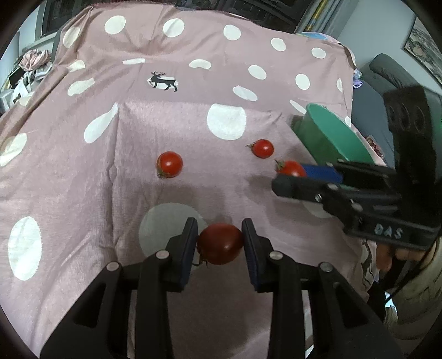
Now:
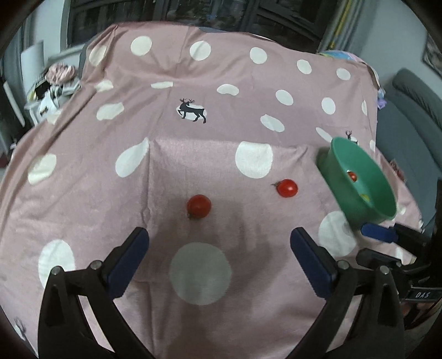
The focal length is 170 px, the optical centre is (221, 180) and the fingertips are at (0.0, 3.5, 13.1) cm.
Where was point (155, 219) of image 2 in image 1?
[122, 178]
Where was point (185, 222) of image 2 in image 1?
[155, 182]
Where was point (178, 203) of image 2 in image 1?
[148, 162]
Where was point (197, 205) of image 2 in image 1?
[168, 161]
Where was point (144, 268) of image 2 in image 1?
[109, 231]
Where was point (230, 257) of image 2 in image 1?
[206, 216]
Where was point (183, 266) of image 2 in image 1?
[153, 228]
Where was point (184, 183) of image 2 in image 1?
[154, 143]
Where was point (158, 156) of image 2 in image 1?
[128, 118]
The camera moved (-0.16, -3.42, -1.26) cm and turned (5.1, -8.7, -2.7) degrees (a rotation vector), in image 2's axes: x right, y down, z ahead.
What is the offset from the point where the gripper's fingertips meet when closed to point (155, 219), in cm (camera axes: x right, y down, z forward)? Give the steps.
Match in image 1: (122, 178)
Lens distortion: too large to triangulate
Estimated depth ~ 16.4 cm
Right of the camera ~ -7.0 cm
Down from the camera ~ 4.1 cm
From the fingertips = (right, down, depth) - fingertips = (-7.0, 4.1, 16.4) - (0.0, 3.5, 13.1) = (-7.0, 0.6, 3.3) cm
If I closed now, would that point be between the fingertips? no
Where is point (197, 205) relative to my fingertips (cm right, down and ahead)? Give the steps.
Match in image 1: (168, 161)
Lens distortion: small
Corrected for the turn = (168, 161) rotated by (-5.1, 8.7, 2.7) degrees = (196, 175)
Disparity in y = 175 - 205 = -30 px
Pixels from centre = 175 - 180 = -5 px
Depth = (focal length * move down - pixels from centre * move ahead) / disparity = (170 * (-3.42) - (-5) * (-1.26)) / (-30) = (-581.4 - 6.3) / (-30) = -587.7 / (-30) = 19.6 cm
Right of the camera = (x - centre x) * depth / focal length = (197 - 221) * 19.6 / 170 = -2.8 cm
Down from the camera = (y - centre y) * depth / focal length = (205 - 180) * 19.6 / 170 = 2.9 cm
From the fingertips = (right, down, depth) - fingertips = (-2.8, 2.9, 19.6) - (0.0, 3.5, 13.1) = (-2.8, -0.6, 6.5) cm
If I closed now, would that point be between the fingertips? no
